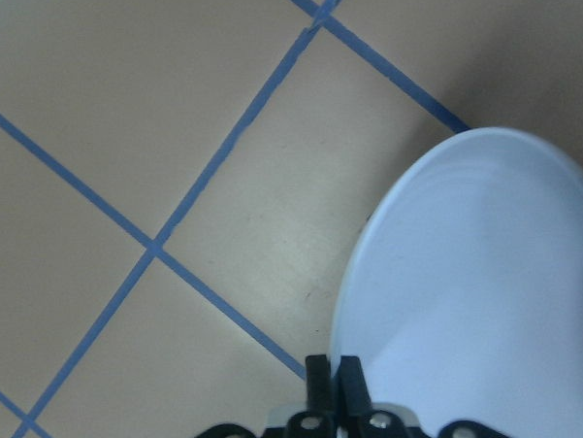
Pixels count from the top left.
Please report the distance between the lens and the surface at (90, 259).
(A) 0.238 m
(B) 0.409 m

(B) 0.409 m

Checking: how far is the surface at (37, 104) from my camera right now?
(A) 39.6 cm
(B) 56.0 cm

(A) 39.6 cm

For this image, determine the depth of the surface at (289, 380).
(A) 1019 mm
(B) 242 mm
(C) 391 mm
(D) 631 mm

(C) 391 mm

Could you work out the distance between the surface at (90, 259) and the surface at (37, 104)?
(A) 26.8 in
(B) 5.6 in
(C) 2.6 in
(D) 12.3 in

(B) 5.6 in

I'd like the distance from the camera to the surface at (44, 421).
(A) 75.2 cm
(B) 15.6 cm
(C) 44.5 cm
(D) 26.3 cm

(C) 44.5 cm

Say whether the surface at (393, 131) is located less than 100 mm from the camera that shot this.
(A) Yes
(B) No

(B) No

